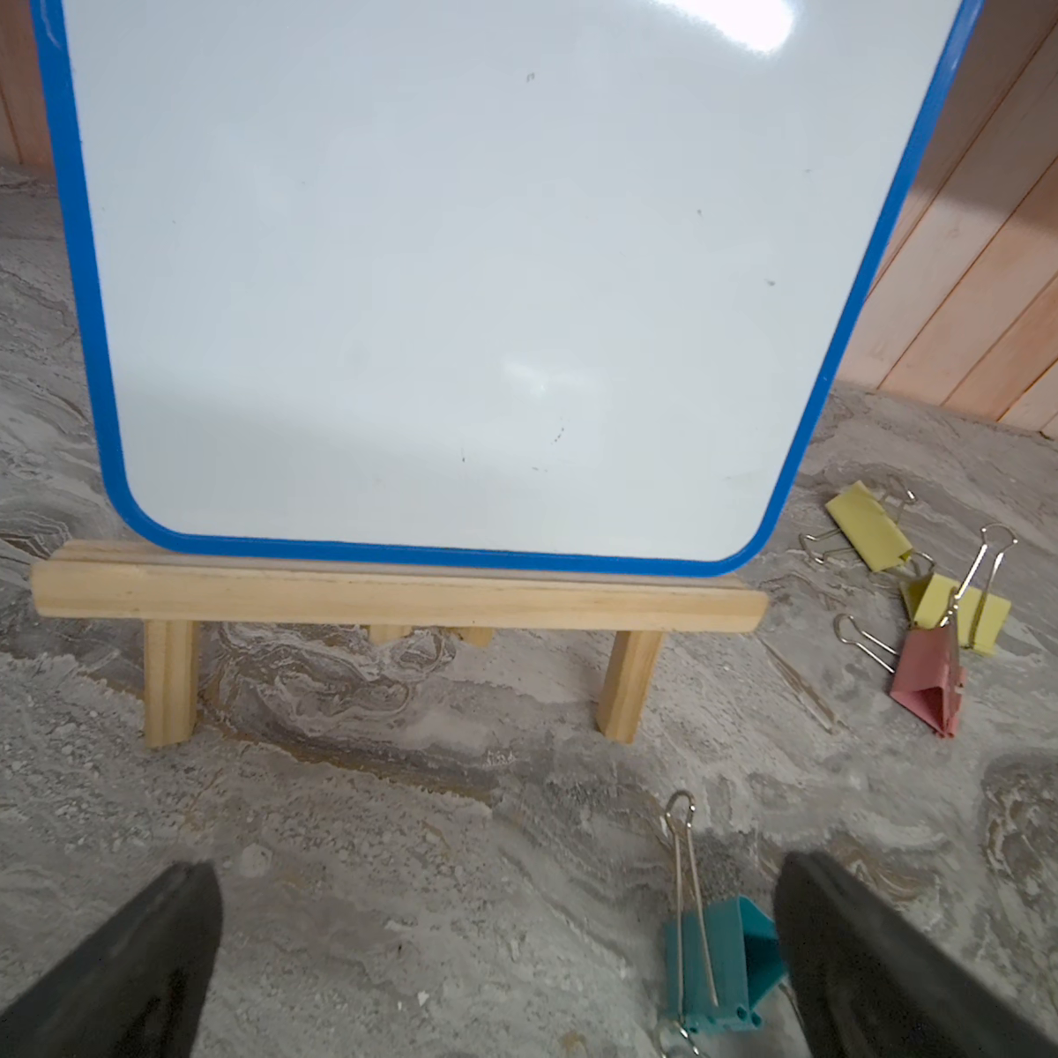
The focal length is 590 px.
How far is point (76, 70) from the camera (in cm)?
12.2
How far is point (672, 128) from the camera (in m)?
0.143
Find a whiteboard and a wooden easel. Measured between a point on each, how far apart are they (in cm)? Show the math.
Whiteboard: at (474, 255), depth ≈ 14.8 cm
Wooden easel: at (104, 578), depth ≈ 15.8 cm
Difference in the image plane ≈ 12.5 cm
Depth difference = 15.8 - 14.8 = 1.0 cm
Total distance = sqrt(difference in the image plane^2 + depth difference^2) = sqrt(12.5^2 + 1.0^2) = 12.5 cm
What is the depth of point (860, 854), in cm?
25.4
